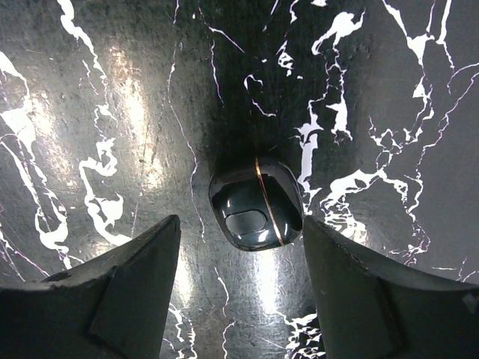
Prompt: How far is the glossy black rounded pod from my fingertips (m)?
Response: I'd put it at 0.017 meters.

